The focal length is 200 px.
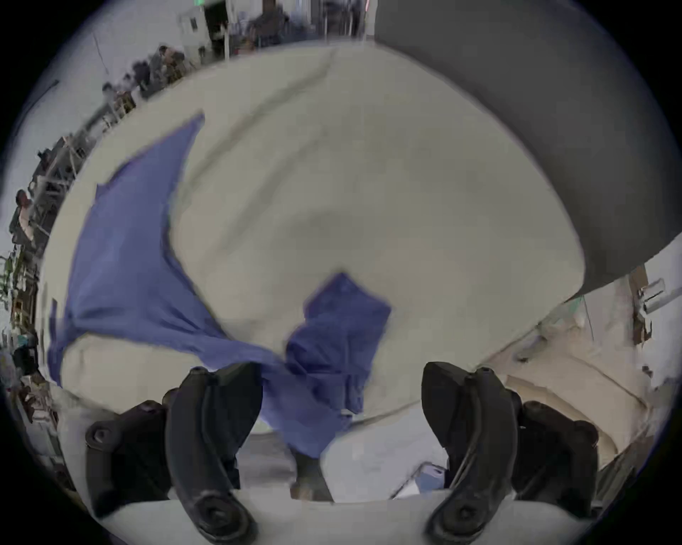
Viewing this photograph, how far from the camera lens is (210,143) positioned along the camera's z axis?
263 millimetres

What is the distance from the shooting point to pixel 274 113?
0.29 meters

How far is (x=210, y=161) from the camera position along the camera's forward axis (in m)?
0.25

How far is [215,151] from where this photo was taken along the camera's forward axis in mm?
254

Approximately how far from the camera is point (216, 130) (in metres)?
0.28

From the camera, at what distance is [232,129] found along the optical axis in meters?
0.27

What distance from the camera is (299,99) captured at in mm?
309

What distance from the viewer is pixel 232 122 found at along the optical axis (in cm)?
28.4
